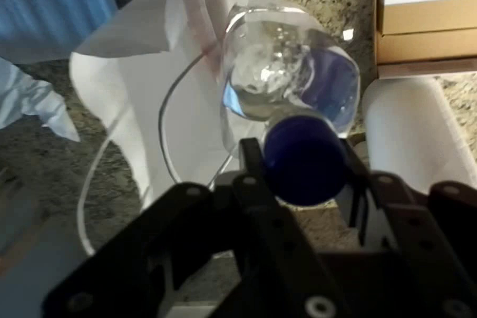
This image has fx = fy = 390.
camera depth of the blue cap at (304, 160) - 13.9 cm
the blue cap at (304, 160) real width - 2.9 cm
